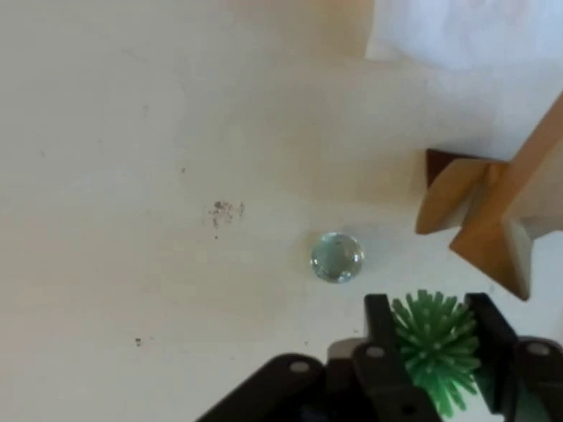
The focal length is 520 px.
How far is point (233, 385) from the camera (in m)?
0.213
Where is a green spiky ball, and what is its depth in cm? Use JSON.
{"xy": [439, 349], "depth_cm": 15.4}
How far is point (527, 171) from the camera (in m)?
0.139
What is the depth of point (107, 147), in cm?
18.3
